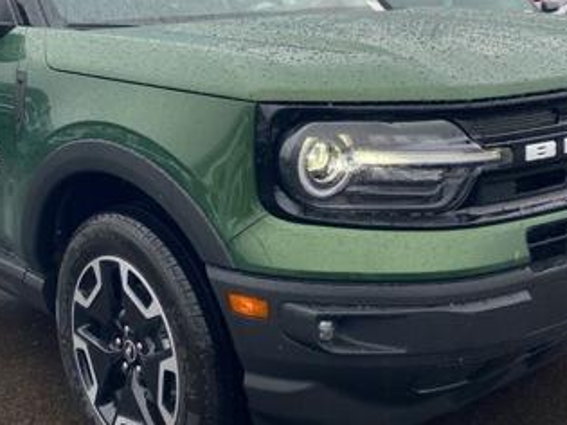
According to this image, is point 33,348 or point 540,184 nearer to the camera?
point 540,184

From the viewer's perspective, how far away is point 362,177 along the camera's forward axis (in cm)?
212

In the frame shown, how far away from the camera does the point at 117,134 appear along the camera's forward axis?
2.46m

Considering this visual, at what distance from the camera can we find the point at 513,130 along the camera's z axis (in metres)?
2.21

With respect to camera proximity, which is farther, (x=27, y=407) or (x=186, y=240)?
(x=27, y=407)

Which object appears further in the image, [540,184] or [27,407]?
[27,407]

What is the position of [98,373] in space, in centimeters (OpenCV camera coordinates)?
(-58, 50, 278)

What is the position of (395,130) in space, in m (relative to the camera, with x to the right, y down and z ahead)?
(0.26, -0.20, 2.12)

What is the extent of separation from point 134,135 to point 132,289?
46cm

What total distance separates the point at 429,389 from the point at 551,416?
114cm

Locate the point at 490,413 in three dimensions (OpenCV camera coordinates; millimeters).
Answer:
(704, 682, 3171)

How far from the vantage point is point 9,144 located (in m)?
2.91

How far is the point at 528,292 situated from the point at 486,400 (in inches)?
46.9

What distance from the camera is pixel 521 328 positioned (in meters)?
2.17

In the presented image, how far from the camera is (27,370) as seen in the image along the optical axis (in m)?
3.55

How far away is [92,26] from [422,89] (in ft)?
4.08

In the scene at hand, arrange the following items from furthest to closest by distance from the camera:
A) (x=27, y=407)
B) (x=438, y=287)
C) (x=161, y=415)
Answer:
1. (x=27, y=407)
2. (x=161, y=415)
3. (x=438, y=287)

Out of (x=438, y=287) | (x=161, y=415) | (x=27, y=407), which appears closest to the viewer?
(x=438, y=287)

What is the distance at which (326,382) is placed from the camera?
85.2 inches

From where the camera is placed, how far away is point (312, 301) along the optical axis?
209 cm

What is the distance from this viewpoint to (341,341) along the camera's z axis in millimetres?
2101

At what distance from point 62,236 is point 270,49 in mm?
1054

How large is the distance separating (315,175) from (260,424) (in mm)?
683
